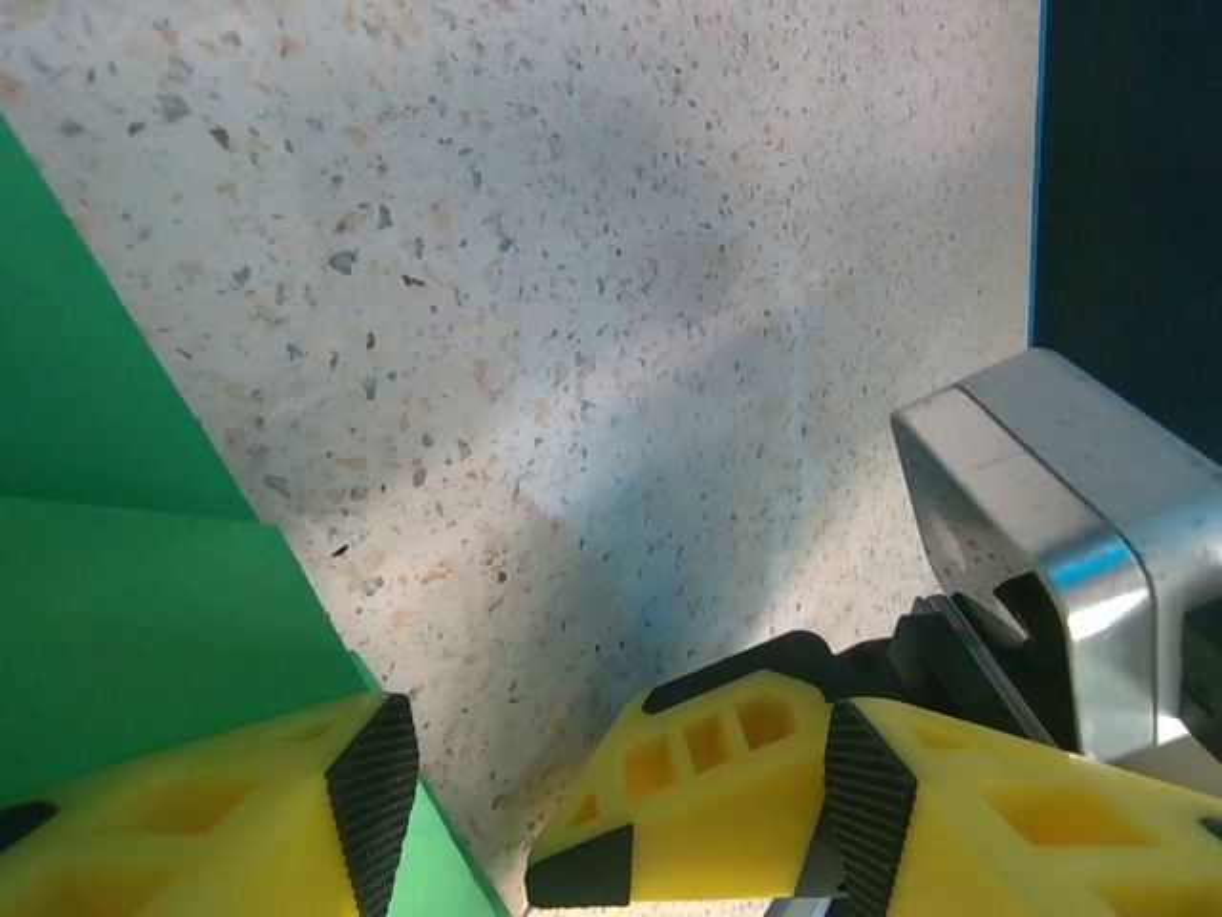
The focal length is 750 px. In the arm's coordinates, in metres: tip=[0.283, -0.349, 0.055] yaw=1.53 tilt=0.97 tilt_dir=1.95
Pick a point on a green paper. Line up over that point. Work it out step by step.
Green paper: pixel (100, 428)
Going straight down, the gripper lands at: (401, 648)
Offset right in the image ~ -0.043 m
Offset up in the image ~ 0.039 m
Image right, in the arm's axes = (cos(yaw), sin(yaw)) = (cos(1.53), sin(1.53)) = (0.041, 0.999)
Image up, in the arm's axes = (-sin(yaw), cos(yaw)) = (-0.999, 0.041)
Move = offset right * image right + offset up * image up = -0.043 * (0.041, 0.999) + 0.039 * (-0.999, 0.041) = (-0.041, -0.041) m
New position = tip + move = (0.283, -0.349) + (-0.041, -0.041) = (0.242, -0.390) m
Length of the move = sqrt((-0.041)**2 + (-0.041)**2) = 0.058 m
Already lined up (within 0.02 m)? 0.058 >= 0.02, so no
